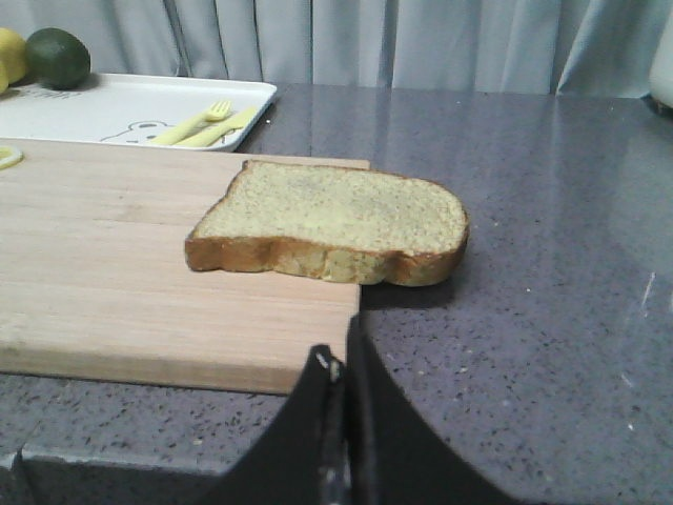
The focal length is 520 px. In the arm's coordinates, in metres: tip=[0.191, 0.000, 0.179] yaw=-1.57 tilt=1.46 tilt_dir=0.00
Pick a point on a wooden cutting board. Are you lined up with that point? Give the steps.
Wooden cutting board: at (103, 300)
Where the gripper would land if lowered vertically: below the image
Offset right in the image ≈ -0.109 m
Offset up in the image ≈ 0.109 m
Image right, in the arm's axes = (cos(yaw), sin(yaw)) = (cos(-1.57), sin(-1.57)) = (0.001, -1.000)
Image up, in the arm's axes = (-sin(yaw), cos(yaw)) = (1.000, 0.001)
Move = offset right · image right + offset up · image up = -0.109 · (0.001, -1.000) + 0.109 · (1.000, 0.001) = (0.109, 0.109) m
Target = tip + move = (0.191, 0.000) + (0.109, 0.109) = (0.300, 0.109) m
Distance to move = √(0.109² + 0.109²) = 0.154 m
Lined up (within 0.02 m)? 0.154 ≥ 0.02, so no
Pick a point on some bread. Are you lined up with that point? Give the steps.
Bread: at (330, 223)
Where the gripper would land if lowered vertically: below the image
Offset right in the image ≈ -0.006 m
Offset up in the image ≈ 0.162 m
Image right, in the arm's axes = (cos(yaw), sin(yaw)) = (cos(-1.57), sin(-1.57)) = (0.001, -1.000)
Image up, in the arm's axes = (-sin(yaw), cos(yaw)) = (1.000, 0.001)
Move = offset right · image right + offset up · image up = -0.006 · (0.001, -1.000) + 0.162 · (1.000, 0.001) = (0.162, 0.006) m
Target = tip + move = (0.191, 0.000) + (0.162, 0.006) = (0.353, 0.006) m
Distance to move = √(0.162² + 0.006²) = 0.162 m
Lined up (within 0.02 m)? 0.162 ≥ 0.02, so no
